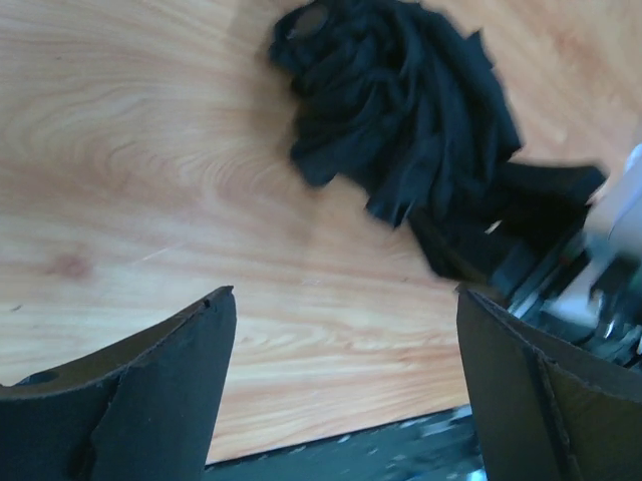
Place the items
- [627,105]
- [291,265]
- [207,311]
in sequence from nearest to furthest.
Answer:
1. [207,311]
2. [291,265]
3. [627,105]

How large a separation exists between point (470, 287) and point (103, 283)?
6.61 inches

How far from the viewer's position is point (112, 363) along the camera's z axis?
0.085 m

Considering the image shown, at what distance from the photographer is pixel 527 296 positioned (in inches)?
7.26

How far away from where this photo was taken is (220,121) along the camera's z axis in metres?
0.214

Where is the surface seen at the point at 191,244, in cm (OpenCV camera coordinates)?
(-6.5, 0.2, 22.1)

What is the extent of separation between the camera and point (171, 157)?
0.672ft

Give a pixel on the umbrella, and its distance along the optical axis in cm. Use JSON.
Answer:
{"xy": [398, 100], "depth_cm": 20.0}

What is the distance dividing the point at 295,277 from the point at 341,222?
0.149ft

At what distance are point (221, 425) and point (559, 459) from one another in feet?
0.738

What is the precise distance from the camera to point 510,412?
0.098 m

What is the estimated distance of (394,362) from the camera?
1.147 feet

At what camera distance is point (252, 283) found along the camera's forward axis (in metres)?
0.249

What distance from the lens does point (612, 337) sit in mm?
195

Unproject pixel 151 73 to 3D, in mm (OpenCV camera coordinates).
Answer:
(-72, -72, 191)

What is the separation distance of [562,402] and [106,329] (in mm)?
196

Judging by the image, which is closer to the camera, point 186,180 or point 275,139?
point 186,180

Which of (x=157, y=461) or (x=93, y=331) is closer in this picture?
(x=157, y=461)
